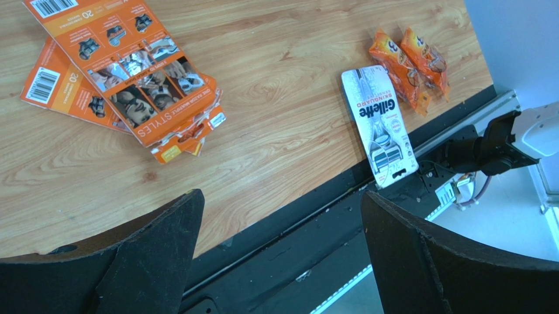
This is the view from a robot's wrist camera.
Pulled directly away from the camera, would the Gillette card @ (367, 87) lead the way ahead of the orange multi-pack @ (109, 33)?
yes
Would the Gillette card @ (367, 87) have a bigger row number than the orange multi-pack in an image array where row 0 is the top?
yes
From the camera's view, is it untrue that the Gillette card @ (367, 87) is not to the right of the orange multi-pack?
yes
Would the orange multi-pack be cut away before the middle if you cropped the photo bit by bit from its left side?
yes
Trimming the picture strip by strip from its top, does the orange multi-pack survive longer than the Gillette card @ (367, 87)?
no
